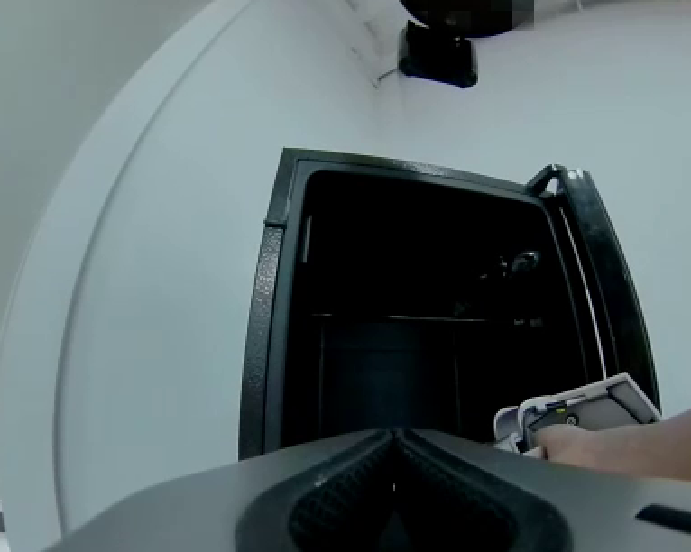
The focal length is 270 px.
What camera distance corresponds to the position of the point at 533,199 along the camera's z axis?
12.67 inches

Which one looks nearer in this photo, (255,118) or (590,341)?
(590,341)

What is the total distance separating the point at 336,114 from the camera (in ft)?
3.578

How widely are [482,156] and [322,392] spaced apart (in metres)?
1.212

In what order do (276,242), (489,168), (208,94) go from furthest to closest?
(489,168) > (208,94) > (276,242)

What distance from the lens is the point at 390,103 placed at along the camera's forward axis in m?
1.631

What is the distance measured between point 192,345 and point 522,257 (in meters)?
0.599

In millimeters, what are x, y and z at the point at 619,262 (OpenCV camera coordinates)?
(302, -22, 214)

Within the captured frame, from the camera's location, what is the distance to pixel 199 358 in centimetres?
50.9

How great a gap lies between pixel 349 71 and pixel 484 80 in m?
0.760

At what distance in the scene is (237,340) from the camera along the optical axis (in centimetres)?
58.3

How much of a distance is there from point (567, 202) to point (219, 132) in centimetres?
76.5

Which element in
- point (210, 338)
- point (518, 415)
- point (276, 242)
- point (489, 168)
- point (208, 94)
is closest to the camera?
point (518, 415)

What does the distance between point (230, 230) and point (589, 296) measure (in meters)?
0.691

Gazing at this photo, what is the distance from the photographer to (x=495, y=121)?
1.132 m

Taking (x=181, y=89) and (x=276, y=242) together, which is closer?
(x=276, y=242)

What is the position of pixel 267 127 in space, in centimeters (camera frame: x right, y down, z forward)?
(-24.3, -44.9, 78.1)

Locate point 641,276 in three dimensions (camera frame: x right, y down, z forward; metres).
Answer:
(0.965, -0.019, 0.589)

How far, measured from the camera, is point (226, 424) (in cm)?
50.1

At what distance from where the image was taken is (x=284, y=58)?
2.913 ft

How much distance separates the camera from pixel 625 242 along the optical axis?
65.2cm

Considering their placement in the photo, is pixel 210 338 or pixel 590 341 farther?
pixel 210 338

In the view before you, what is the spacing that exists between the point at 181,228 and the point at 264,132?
402mm
